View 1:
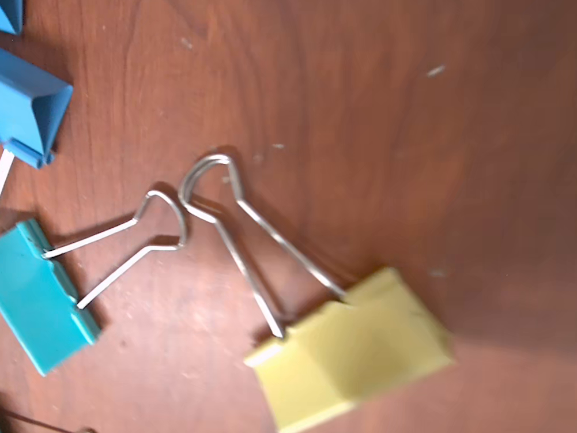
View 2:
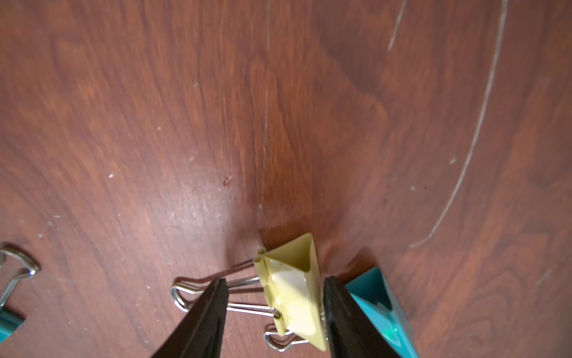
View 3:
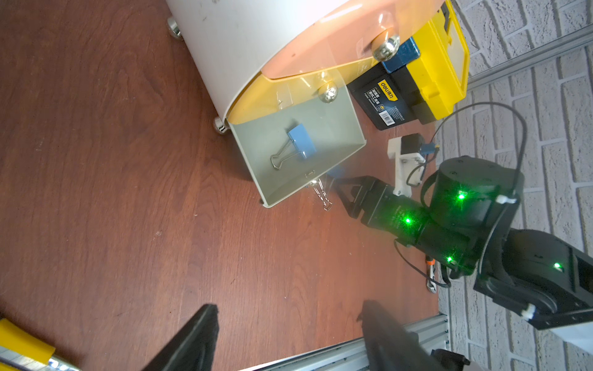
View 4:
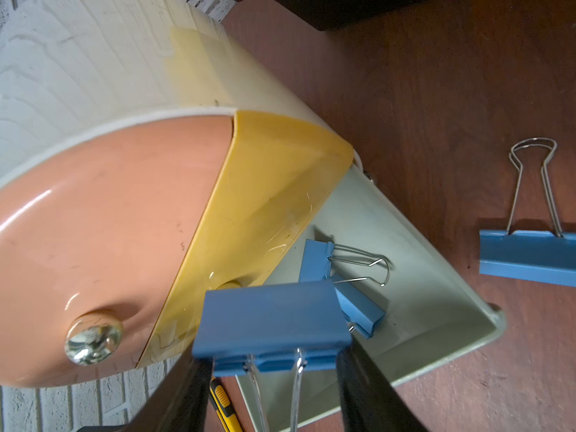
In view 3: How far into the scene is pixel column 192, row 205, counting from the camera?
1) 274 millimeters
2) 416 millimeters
1

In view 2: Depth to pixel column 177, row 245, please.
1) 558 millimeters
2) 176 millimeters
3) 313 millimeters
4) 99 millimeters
4

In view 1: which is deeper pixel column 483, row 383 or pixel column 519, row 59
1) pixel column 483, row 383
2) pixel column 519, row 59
1

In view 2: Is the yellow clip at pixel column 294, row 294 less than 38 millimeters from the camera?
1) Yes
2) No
2

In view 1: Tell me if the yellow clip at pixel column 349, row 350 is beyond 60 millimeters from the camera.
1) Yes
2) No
1

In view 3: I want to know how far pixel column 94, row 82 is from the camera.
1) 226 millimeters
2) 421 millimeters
1

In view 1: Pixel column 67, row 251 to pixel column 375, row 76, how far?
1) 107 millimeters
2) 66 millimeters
1

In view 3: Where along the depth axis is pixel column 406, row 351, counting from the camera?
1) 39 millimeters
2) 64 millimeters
2

